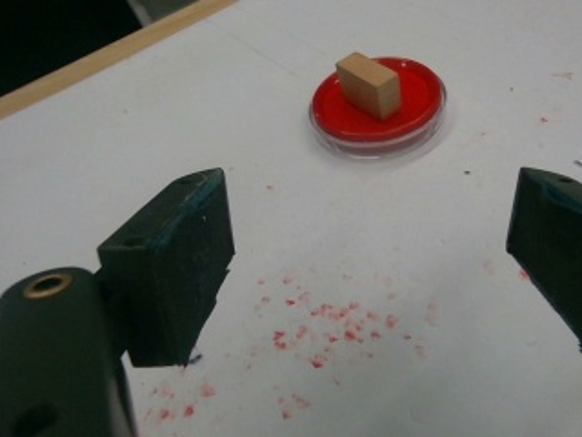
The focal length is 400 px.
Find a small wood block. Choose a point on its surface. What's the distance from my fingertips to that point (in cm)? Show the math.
Where the fingertips would meet: at (368, 201), depth ≈ 10.8 cm
Small wood block: at (366, 86), depth ≈ 20.5 cm
Ahead = object depth - fingertip depth = 20.5 - 10.8 = 9.7 cm
Right of the fingertips ≈ 0.3 cm
Down from the fingertips ≈ -6.4 cm
Total distance = sqrt(ahead^2 + right^2 + down^2) = sqrt(9.7^2 + 0.3^2 + (-6.4)^2) = 11.6 cm
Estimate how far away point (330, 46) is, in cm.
30.1
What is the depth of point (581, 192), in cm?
9.1
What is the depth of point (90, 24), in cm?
133.6
